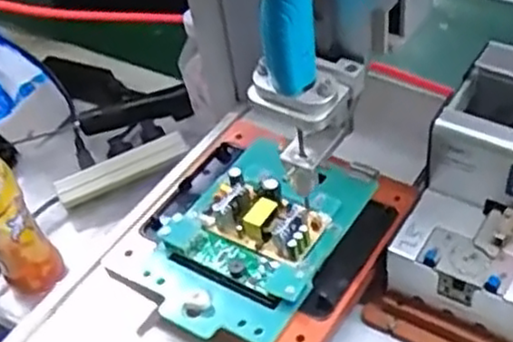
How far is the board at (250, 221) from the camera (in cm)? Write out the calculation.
Endpoints: (213, 196), (304, 261)
True span ≈ 9.2 cm
Span in pixels = √((304 − 213)² + (261 − 196)²) = 112 px
Focal length ≈ 710 px
Distance = focal length × true span / span in pixels = 710 × 9.2 / 112 = 58.3 cm
